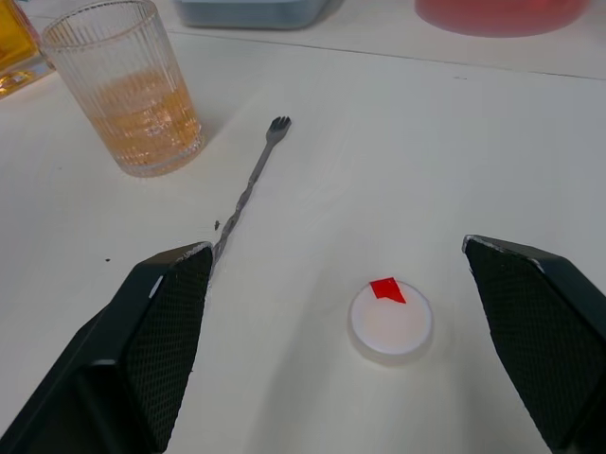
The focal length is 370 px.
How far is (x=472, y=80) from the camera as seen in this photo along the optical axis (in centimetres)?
30.0

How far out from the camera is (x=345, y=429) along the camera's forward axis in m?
0.15

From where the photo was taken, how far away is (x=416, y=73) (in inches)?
12.46

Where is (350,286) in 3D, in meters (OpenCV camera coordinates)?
(0.025, 0.032, 0.191)

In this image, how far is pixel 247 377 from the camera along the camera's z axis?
0.17 m

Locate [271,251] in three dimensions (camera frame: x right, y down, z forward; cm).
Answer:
(-1.8, 1.5, 21.0)

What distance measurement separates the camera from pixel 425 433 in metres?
0.14

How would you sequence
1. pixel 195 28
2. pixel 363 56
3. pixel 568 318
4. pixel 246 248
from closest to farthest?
pixel 568 318 < pixel 246 248 < pixel 363 56 < pixel 195 28

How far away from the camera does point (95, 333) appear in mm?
60

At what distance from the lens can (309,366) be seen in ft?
0.55

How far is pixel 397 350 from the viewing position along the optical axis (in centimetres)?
15.9

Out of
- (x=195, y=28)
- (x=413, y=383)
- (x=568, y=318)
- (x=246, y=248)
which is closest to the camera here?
(x=568, y=318)

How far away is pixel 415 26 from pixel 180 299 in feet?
1.27

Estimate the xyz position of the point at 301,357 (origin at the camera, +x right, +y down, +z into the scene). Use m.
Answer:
(0.000, 0.061, 0.170)

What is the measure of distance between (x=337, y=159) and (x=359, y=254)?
8.0 cm

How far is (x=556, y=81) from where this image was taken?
286 mm

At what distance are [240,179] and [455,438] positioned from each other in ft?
0.62

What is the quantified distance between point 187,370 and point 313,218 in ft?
0.49

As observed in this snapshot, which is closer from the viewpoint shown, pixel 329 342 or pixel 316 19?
pixel 329 342

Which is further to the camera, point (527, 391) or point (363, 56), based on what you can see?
point (363, 56)

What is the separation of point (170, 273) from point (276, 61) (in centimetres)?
32.9

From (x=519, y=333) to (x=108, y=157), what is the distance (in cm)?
29.7

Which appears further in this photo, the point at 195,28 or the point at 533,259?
the point at 195,28
